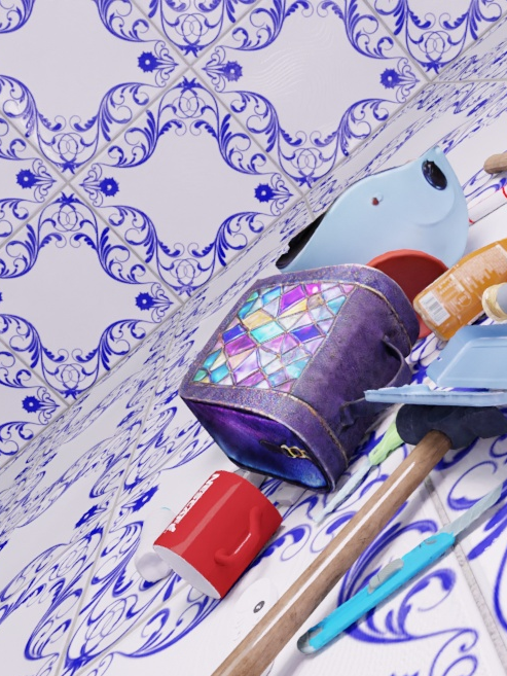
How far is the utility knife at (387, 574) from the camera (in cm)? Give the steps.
Opposite edges: (298, 650), (501, 494)
Physical size parallel to the image plane: about 18.5 cm
Apparent size = sqrt((501 - 298)^2 + (650 - 494)^2) = 256 px
Focal length: about 940 px
Distance = focal length * physical size / apparent size = 940 * 18.5 / 256 = 67.9 cm
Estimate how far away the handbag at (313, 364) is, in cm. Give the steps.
Opposite edges: (373, 267), (236, 464)
Physical size parallel to the image plane: about 24.3 cm
Apparent size = sqrt((373 - 236)^2 + (464 - 267)^2) = 240 px
Distance = focal length * physical size / apparent size = 940 * 24.3 / 240 = 95.2 cm
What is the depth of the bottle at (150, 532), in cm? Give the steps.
Opposite edges: (155, 509), (151, 582)
Physical size parallel to the image plane: about 8.7 cm
Apparent size = sqrt((155 - 151)^2 + (582 - 509)^2) = 73 px
Distance = focal length * physical size / apparent size = 940 * 8.7 / 73 = 112.0 cm
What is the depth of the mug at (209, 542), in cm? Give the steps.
Opposite edges: (256, 486), (181, 577)
Physical size parallel to the image plane: about 11.3 cm
Apparent size = sqrt((256 - 181)^2 + (577 - 486)^2) = 118 px
Distance = focal length * physical size / apparent size = 940 * 11.3 / 118 = 90.0 cm
